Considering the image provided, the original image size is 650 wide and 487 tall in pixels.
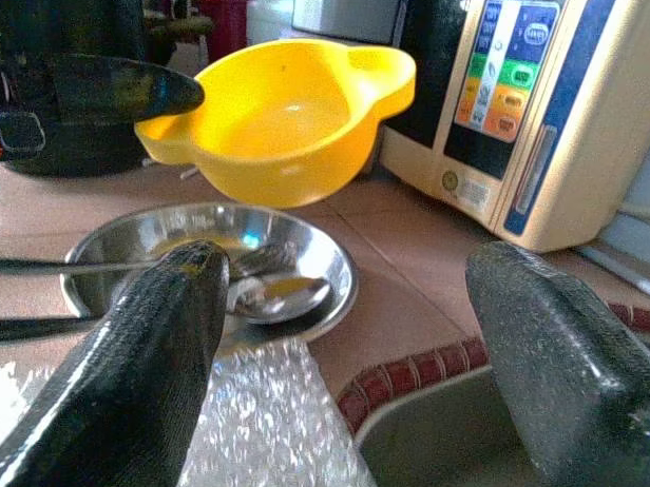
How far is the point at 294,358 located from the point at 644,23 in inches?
11.78

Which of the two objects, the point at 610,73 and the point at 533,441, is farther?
the point at 610,73

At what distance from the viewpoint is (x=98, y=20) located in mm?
348

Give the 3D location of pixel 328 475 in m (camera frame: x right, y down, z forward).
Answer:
(0.001, 0.079, 0.143)

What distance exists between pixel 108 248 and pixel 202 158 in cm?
9.8

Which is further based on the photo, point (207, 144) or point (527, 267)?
point (207, 144)

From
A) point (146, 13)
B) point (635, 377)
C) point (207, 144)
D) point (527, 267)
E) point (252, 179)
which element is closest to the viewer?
point (635, 377)

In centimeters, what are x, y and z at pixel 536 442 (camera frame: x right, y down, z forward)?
(3.7, 3.4, 7.3)

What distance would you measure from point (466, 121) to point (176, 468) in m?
0.364

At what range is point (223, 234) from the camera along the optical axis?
0.301 metres

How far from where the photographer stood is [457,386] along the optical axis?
0.253 m

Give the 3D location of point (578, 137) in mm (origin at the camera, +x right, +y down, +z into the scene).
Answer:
(180, -75, 296)

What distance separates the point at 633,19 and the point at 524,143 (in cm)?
9.8

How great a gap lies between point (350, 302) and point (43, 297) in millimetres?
174

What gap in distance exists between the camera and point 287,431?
157mm

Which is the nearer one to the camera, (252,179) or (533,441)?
(533,441)

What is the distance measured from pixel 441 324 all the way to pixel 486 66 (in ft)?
0.715

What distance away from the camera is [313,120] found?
0.260 m

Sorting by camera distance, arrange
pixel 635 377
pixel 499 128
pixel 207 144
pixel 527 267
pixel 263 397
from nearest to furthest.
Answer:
pixel 635 377, pixel 527 267, pixel 263 397, pixel 207 144, pixel 499 128

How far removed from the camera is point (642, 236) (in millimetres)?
404

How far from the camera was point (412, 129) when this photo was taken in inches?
16.89

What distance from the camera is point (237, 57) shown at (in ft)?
0.821

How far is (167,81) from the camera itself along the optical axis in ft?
0.705
